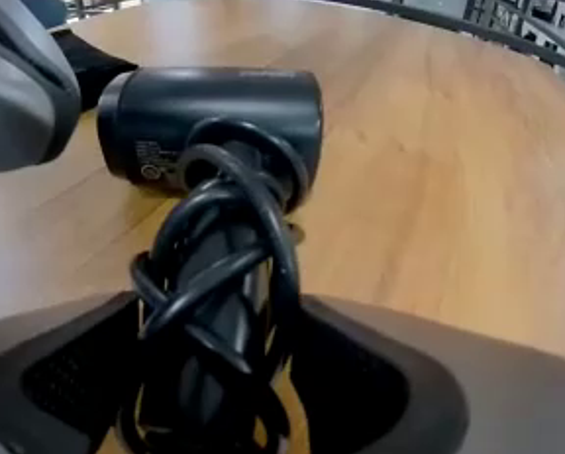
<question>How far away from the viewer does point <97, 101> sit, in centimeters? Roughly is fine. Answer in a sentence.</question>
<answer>Point <97, 101> appears at a camera distance of 22 centimeters.</answer>
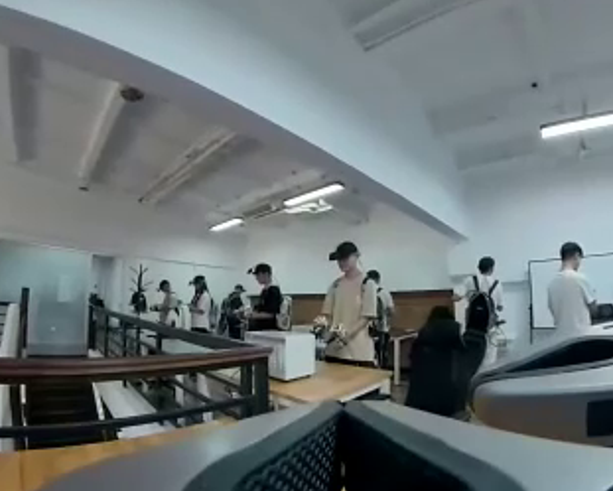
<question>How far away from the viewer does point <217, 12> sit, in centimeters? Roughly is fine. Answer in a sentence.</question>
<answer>Point <217, 12> appears at a camera distance of 131 centimeters.</answer>
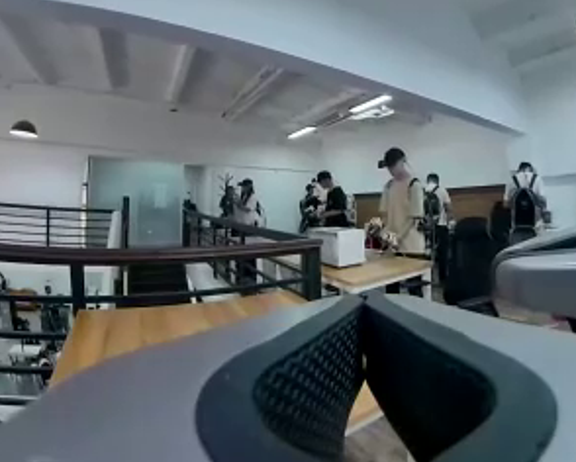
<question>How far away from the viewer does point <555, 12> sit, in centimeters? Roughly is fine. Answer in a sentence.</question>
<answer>Point <555, 12> appears at a camera distance of 177 centimeters.</answer>
